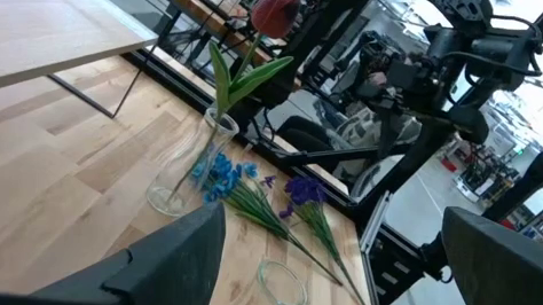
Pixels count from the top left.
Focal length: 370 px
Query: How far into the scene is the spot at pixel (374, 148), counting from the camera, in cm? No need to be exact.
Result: That's 83cm.
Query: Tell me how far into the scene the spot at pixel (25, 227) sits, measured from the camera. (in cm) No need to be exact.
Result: Its depth is about 37cm.
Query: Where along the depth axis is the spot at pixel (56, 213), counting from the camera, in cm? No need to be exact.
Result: Close to 41cm.
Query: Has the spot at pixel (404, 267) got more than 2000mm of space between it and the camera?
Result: Nope
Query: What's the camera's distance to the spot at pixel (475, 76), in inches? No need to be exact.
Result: It's roughly 19in from the lens.
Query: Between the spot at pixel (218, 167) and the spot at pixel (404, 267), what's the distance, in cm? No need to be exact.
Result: Best guess: 59cm.
